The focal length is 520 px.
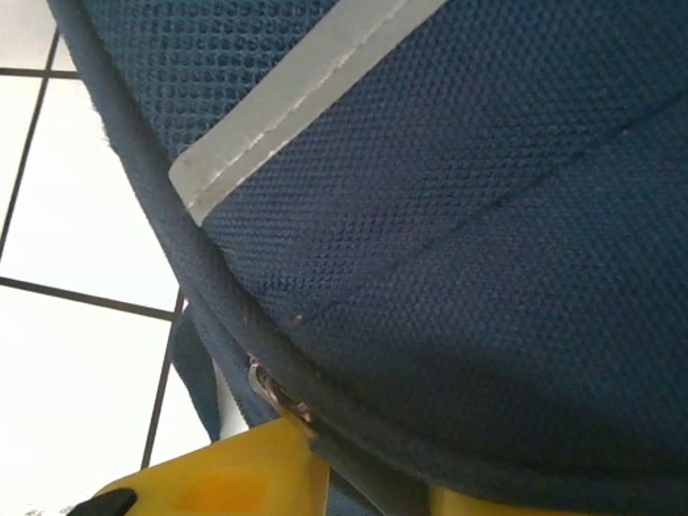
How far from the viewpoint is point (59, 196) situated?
238 millimetres

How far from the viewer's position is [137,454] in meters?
0.209

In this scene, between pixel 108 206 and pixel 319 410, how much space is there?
19.5cm

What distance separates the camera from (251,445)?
7.5cm

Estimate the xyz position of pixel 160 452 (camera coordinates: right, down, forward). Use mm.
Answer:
(-71, 76, 206)

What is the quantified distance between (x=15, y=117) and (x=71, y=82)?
3.5 cm

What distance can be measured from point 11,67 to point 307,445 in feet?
0.891

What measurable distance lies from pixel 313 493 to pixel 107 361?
0.175 meters

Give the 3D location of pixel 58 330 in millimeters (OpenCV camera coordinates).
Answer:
(-123, 31, 229)

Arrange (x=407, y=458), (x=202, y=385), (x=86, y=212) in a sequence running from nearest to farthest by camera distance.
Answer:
(x=407, y=458) → (x=202, y=385) → (x=86, y=212)

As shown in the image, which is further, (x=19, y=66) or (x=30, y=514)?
(x=19, y=66)

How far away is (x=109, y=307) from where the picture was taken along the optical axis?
0.730 feet

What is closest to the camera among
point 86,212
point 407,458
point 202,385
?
point 407,458

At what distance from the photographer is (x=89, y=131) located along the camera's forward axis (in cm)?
23.8

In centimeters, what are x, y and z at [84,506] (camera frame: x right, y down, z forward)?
(-3.1, 3.0, 6.4)

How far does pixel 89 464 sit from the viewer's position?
0.704 feet

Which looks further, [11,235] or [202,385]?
[11,235]

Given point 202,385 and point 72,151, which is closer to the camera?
point 202,385

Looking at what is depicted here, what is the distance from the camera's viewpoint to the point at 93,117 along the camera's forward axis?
239 millimetres

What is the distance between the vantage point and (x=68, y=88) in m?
0.245

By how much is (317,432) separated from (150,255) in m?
0.170

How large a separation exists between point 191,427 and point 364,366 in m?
0.159

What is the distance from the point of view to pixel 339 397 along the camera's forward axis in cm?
6.6
